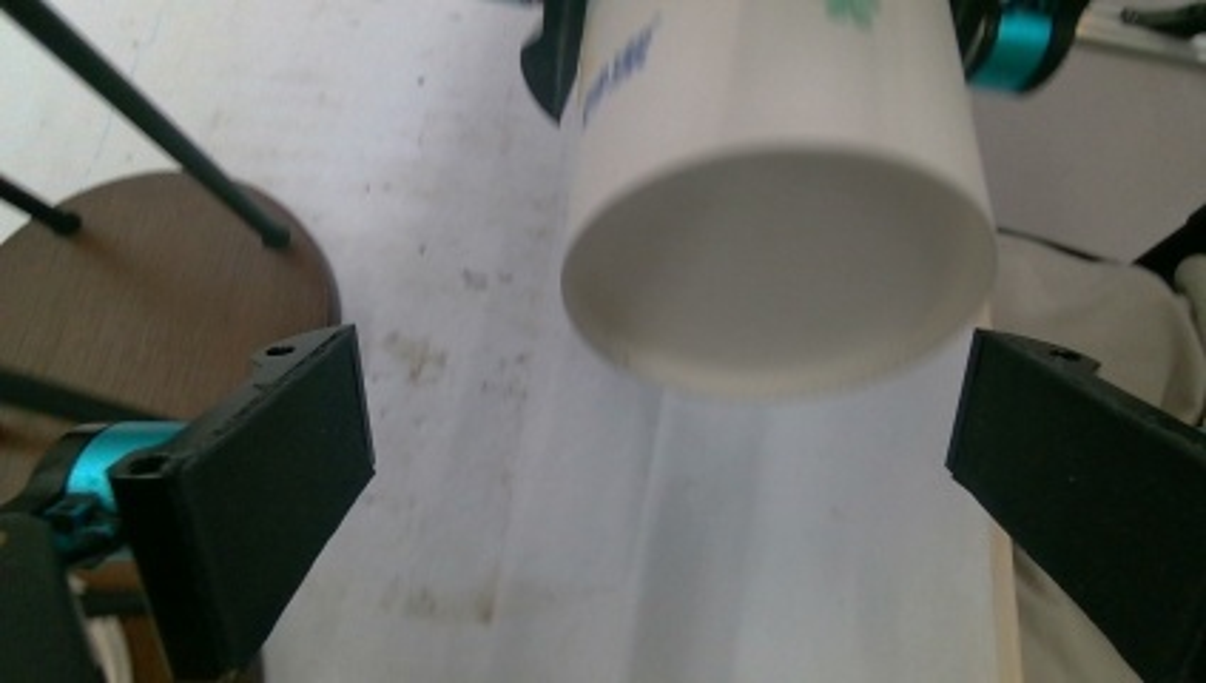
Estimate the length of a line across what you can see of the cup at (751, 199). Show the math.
True size: about 4.4 cm
Opposite edges: (573, 199), (985, 199)
Size in the image = 985 - 573 = 412 px
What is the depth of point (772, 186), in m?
0.065
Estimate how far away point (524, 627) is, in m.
0.165
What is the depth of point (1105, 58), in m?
1.105
